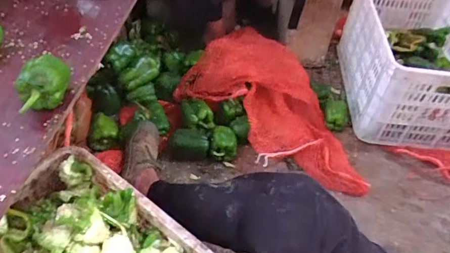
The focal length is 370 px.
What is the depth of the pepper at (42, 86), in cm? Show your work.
Endpoints: (43, 54), (42, 109)
Real size: about 9.8 cm
Size in pixels = sqrt((43 - 42)^2 + (109 - 54)^2) = 55 px
Distance = focal length * real size / size in pixels = 370 * 9.8 / 55 = 65.9 cm
